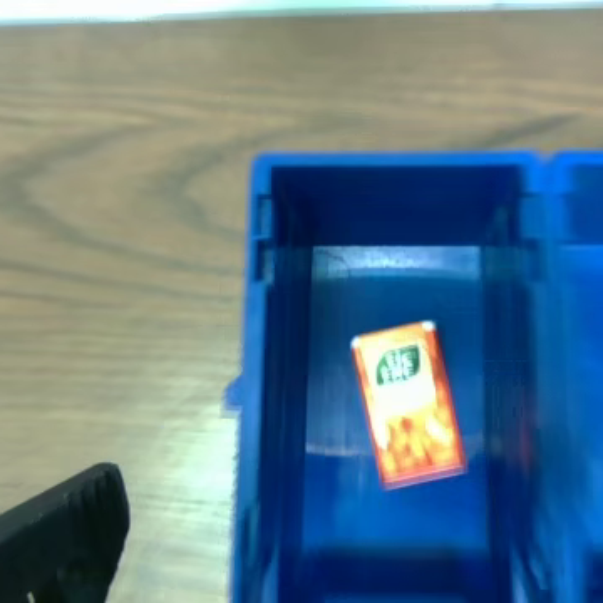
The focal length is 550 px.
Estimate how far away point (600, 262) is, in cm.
25.2
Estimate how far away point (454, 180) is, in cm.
19.1
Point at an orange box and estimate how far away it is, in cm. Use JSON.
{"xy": [406, 407], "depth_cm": 22.1}
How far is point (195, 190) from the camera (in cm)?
27.5
